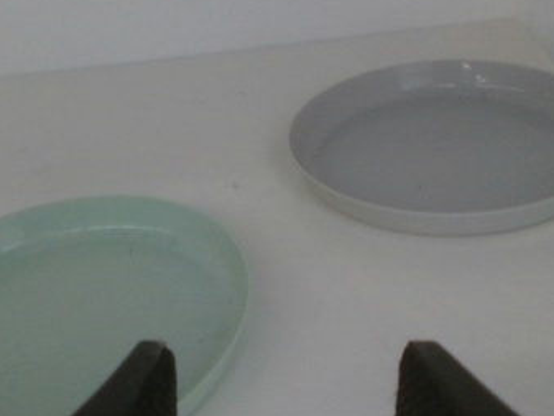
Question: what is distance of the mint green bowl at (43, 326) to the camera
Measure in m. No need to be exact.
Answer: 0.36 m

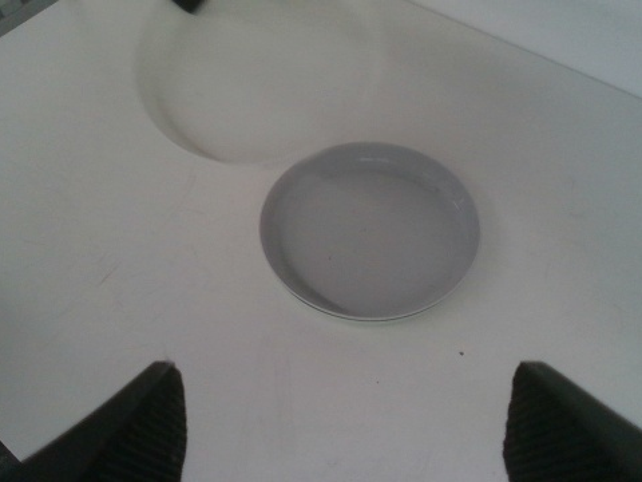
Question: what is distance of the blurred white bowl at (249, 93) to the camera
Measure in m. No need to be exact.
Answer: 0.62 m

